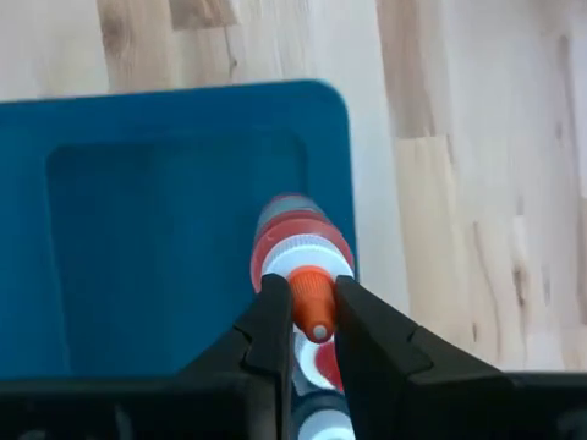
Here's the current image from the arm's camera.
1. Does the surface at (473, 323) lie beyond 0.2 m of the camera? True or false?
True
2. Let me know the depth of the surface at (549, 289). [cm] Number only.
28.9
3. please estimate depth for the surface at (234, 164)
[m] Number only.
0.255
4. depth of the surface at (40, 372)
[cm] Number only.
22.1
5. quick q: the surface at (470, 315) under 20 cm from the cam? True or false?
False
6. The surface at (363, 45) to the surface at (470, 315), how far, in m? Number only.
0.199
